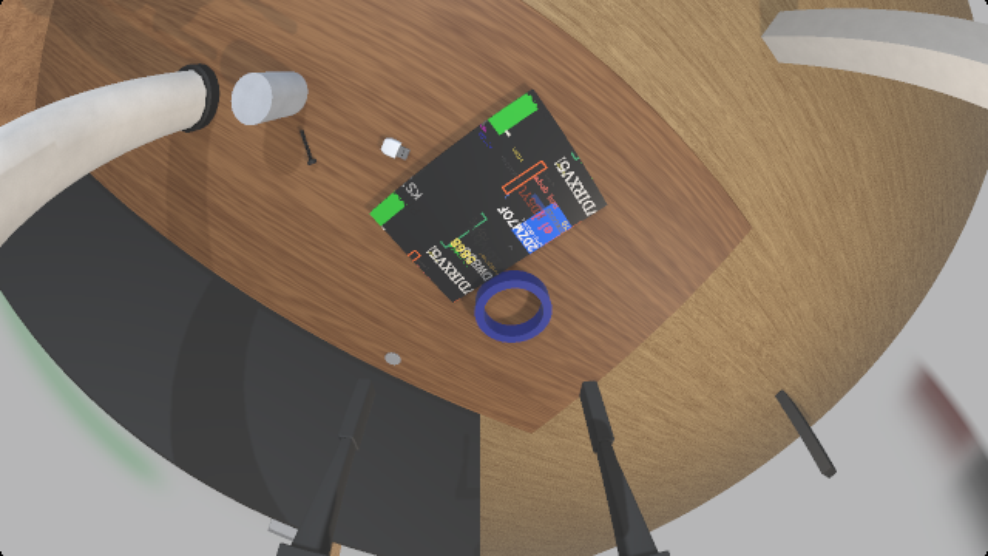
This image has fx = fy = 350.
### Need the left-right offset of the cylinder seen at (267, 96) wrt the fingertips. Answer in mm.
Left 200 mm.

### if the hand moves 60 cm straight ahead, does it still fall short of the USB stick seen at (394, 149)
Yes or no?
No.

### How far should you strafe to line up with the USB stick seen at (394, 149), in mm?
Left 95 mm.

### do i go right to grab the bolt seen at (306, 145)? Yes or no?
No.

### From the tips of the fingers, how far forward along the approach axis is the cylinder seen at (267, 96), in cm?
19.4 cm.

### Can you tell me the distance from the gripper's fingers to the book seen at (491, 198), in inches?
10.4 in.

